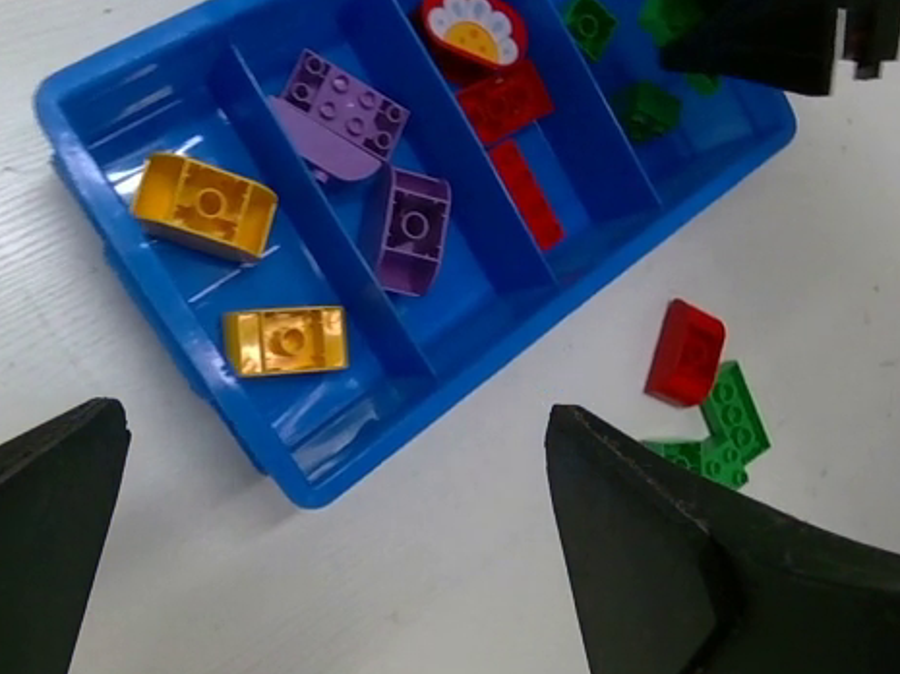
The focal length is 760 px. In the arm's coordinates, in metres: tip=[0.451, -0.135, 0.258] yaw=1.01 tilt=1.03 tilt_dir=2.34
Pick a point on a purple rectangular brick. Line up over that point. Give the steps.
Purple rectangular brick: at (409, 206)
Where the gripper would land: (172, 414)
Error right in the picture ≈ 0.110 m
Error up in the picture ≈ 0.105 m
Picture right, in the arm's axes = (cos(yaw), sin(yaw)) = (cos(1.01), sin(1.01)) = (0.532, 0.847)
Picture up, in the arm's axes = (-sin(yaw), cos(yaw)) = (-0.847, 0.532)
Move = error right × picture right + error up × picture up = 0.110 × (0.532, 0.847) + 0.105 × (-0.847, 0.532) = (-0.030, 0.149) m
Target = tip + move = (0.451, -0.135) + (-0.030, 0.149) = (0.421, 0.014) m
Length of the move = √((-0.030)² + 0.149²) = 0.152 m
Lined up before the move (within 0.02 m)? 0.152 ≥ 0.02, so no
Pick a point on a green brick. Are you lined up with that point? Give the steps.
Green brick: at (591, 26)
Where the gripper would land: (172, 414)
Error right in the picture ≈ 0.231 m
Error up in the picture ≈ 0.228 m
Picture right, in the arm's axes = (cos(yaw), sin(yaw)) = (cos(1.01), sin(1.01)) = (0.532, 0.847)
Picture up, in the arm's axes = (-sin(yaw), cos(yaw)) = (-0.847, 0.532)
Move = error right × picture right + error up × picture up = 0.231 × (0.532, 0.847) + 0.228 × (-0.847, 0.532) = (-0.070, 0.317) m
Target = tip + move = (0.451, -0.135) + (-0.070, 0.317) = (0.381, 0.182) m
Length of the move = √((-0.070)² + 0.317²) = 0.325 m
Lined up (within 0.02 m)? 0.325 ≥ 0.02, so no
